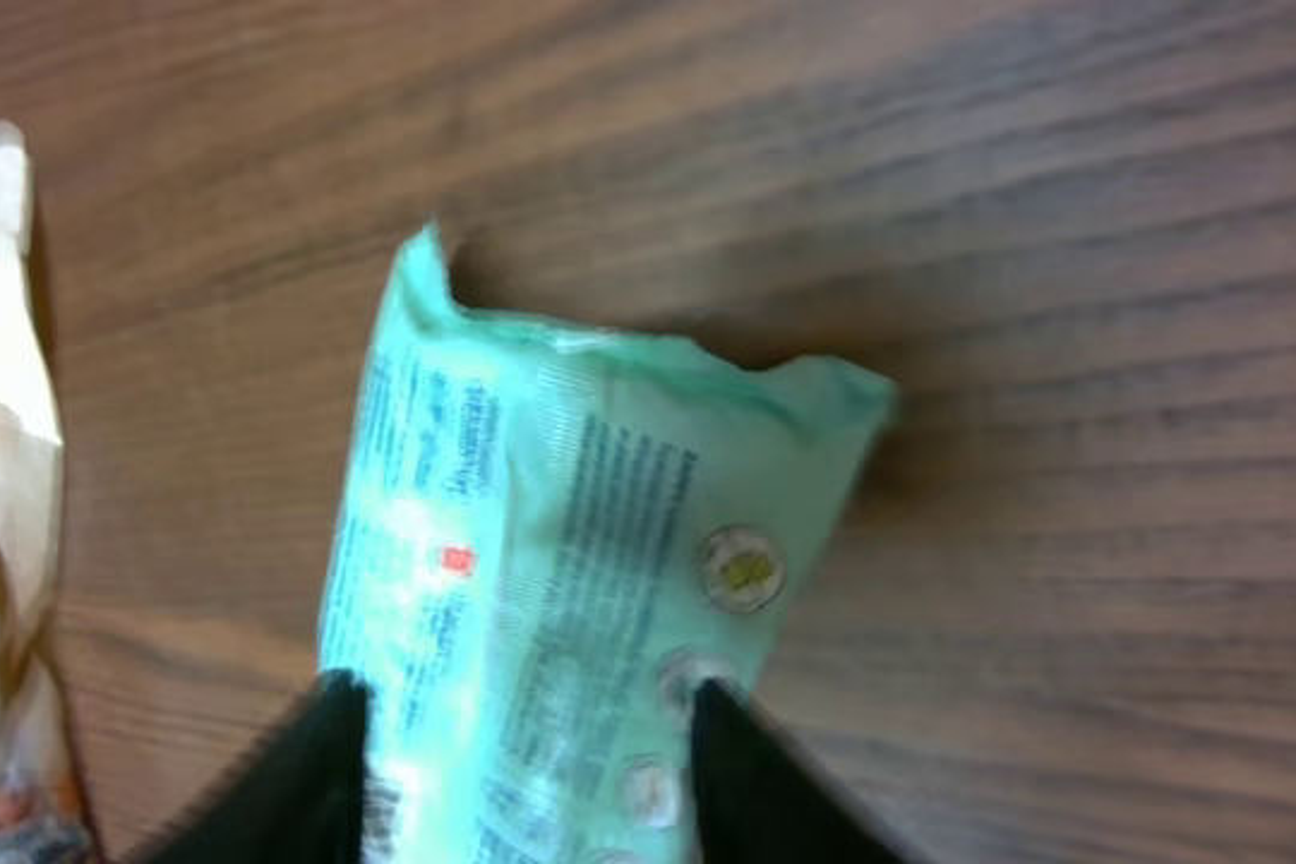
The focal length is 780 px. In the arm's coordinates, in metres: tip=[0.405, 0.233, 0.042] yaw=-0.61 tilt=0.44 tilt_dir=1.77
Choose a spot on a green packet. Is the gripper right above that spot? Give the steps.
Green packet: at (596, 488)
Where the gripper would land: (617, 616)
Error right in the image ≈ -0.004 m
Error up in the image ≈ 0.021 m
Image right, in the arm's axes = (cos(yaw), sin(yaw)) = (cos(-0.61), sin(-0.61)) = (0.820, -0.573)
Image up, in the arm's axes = (-sin(yaw), cos(yaw)) = (0.573, 0.820)
Move = error right · image right + error up · image up = -0.004 · (0.820, -0.573) + 0.021 · (0.573, 0.820) = (0.009, 0.020) m
New position = tip + move = (0.405, 0.233) + (0.009, 0.020) = (0.414, 0.253) m
Distance to move = √(0.009² + 0.020²) = 0.022 m
Lined up (within 0.02 m)? 0.022 ≥ 0.02, so no
